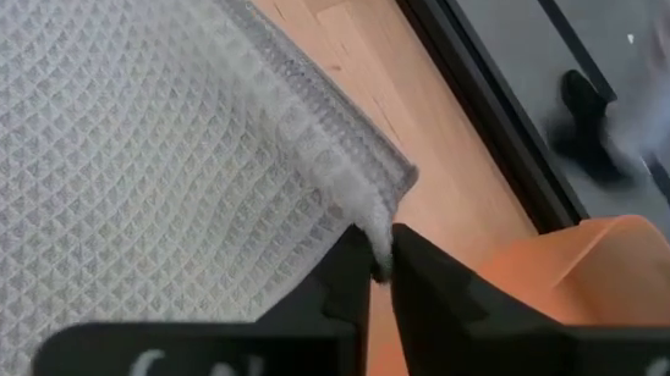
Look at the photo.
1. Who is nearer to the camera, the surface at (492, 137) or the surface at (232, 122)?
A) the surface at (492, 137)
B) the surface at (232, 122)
B)
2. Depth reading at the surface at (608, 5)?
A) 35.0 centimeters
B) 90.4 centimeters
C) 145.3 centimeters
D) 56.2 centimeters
C)
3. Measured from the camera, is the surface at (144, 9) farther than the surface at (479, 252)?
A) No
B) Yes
A)
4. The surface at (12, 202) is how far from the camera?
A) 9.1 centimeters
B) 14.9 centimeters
B)
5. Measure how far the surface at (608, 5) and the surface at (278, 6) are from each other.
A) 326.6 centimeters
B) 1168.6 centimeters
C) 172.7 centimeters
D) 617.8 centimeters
C)
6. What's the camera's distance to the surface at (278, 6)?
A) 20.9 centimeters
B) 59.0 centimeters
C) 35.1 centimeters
A)
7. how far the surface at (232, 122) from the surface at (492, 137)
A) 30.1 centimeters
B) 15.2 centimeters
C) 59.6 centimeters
B)
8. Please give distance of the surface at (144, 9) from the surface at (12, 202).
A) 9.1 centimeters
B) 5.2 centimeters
A)
